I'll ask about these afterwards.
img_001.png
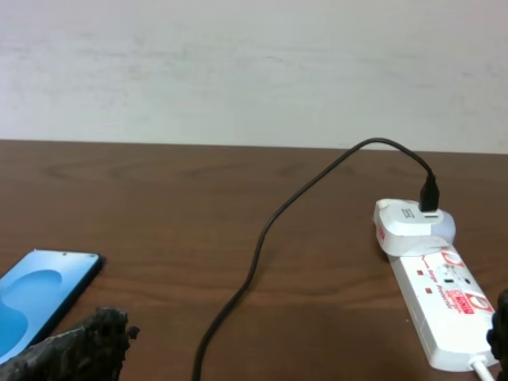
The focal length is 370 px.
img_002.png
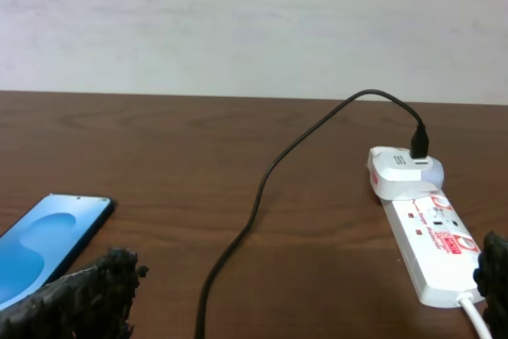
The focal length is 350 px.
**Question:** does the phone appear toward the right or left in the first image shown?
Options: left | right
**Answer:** left

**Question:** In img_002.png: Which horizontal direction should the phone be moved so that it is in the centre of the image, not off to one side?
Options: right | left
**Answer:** right

